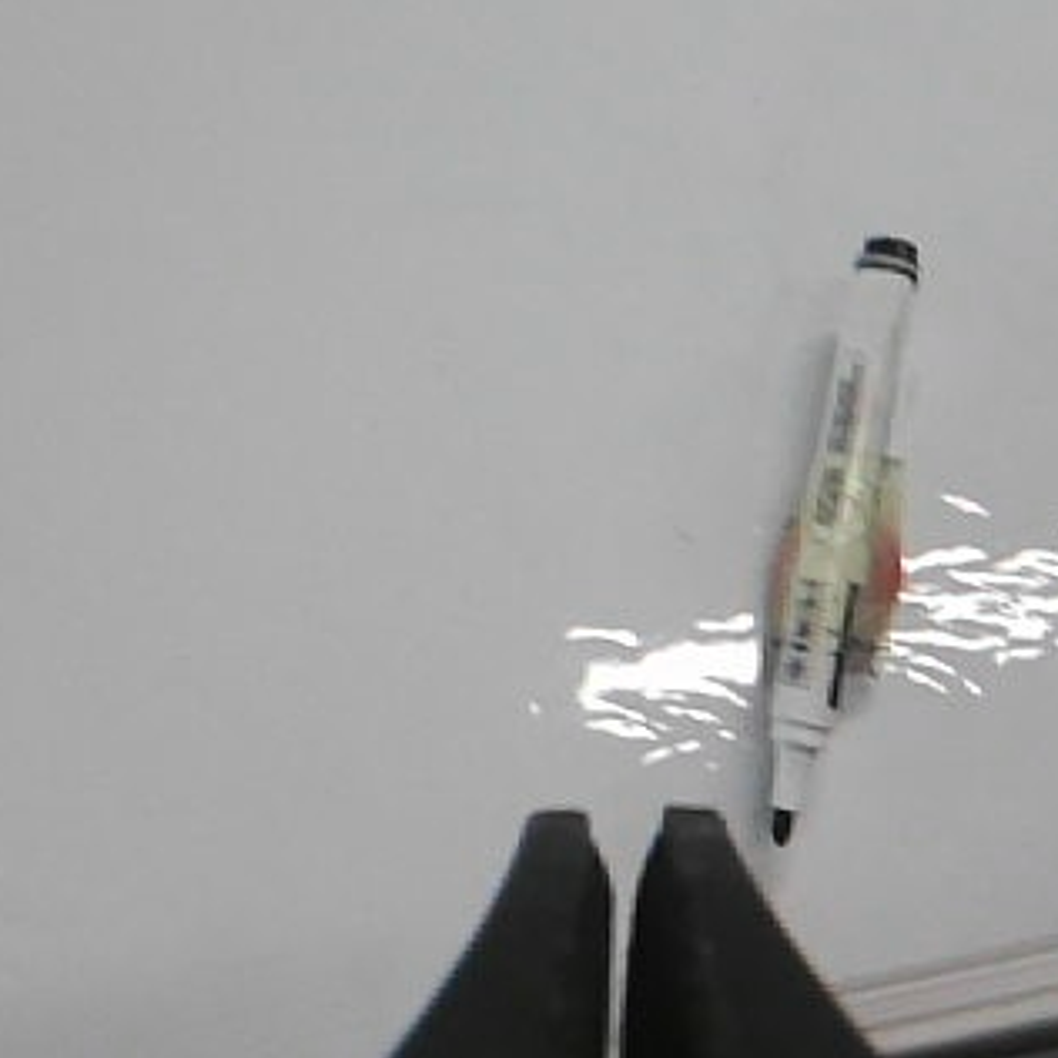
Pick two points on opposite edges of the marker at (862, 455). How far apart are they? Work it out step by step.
Real size ≈ 13.7 cm
Edges: (784, 843), (905, 242)
Apparent size = √((905 - 784)² + (843 - 242)²) = 613 px
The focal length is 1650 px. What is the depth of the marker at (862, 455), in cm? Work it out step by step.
Distance from the camera = focal length × real size / apparent size = 1650 × 13.7 / 613 = 36.9 cm
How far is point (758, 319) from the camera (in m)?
0.397
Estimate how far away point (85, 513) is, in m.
0.376
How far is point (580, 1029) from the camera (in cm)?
8.4
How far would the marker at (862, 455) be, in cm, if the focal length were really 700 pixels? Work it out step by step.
Distance from the camera = focal length × real size / apparent size = 700 × 13.7 / 613 = 15.6 cm
